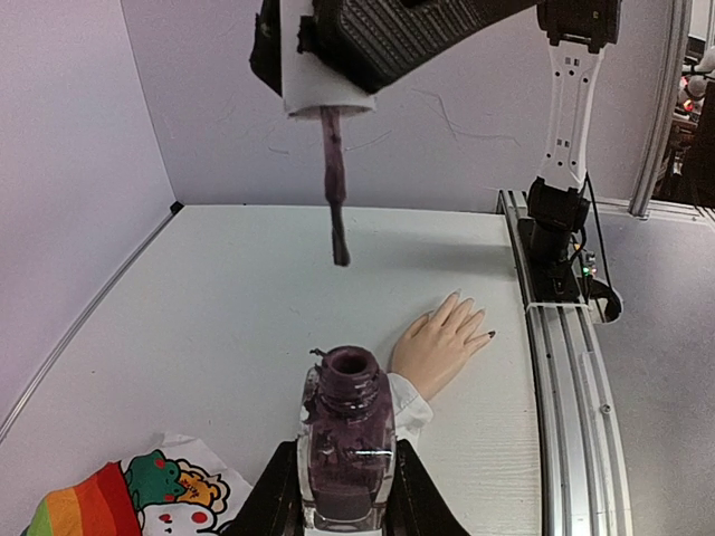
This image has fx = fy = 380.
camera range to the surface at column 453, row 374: 41.0 centimetres.
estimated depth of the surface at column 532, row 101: 58.0 centimetres.
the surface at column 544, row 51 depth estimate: 52.1 centimetres.
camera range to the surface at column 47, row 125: 48.0 centimetres.
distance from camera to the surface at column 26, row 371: 45.9 centimetres.
